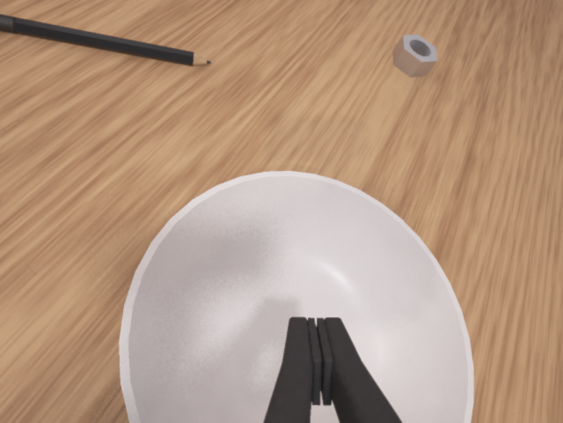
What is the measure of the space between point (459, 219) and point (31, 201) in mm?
260

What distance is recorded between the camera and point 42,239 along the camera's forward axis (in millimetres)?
175

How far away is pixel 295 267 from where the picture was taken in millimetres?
201

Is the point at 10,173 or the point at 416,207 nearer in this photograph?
the point at 10,173

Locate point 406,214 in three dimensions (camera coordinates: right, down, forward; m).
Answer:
(0.084, 0.002, 0.248)

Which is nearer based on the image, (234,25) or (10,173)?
(10,173)

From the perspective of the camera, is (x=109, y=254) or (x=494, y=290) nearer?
(x=109, y=254)

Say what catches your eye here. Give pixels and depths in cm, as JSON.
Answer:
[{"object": "bowl", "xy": [274, 272], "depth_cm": 19.6}, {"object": "nut", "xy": [412, 59], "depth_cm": 31.1}, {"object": "pencil", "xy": [98, 40], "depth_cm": 23.1}]

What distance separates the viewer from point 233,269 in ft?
0.61

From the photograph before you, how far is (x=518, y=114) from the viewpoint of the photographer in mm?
345

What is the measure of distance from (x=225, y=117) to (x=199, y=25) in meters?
0.09

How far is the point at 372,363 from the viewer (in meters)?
0.19

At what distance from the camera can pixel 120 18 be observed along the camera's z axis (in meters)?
0.26

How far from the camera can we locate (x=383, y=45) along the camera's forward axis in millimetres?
334

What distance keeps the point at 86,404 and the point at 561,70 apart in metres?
0.53

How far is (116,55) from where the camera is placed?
0.24 meters

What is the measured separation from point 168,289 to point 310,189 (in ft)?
0.28

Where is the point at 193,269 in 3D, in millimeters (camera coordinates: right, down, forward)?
(-40, 27, 171)
